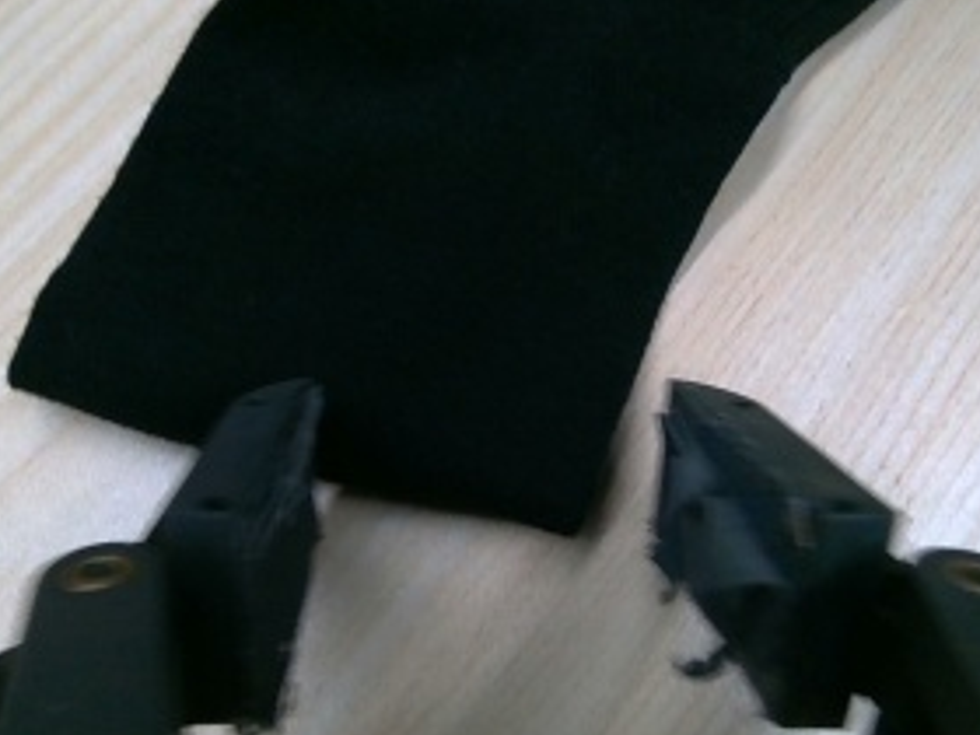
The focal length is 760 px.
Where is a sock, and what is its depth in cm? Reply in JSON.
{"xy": [418, 211], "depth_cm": 11.0}
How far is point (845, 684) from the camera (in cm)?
6.9
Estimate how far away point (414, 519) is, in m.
0.113
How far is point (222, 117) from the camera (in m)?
0.120
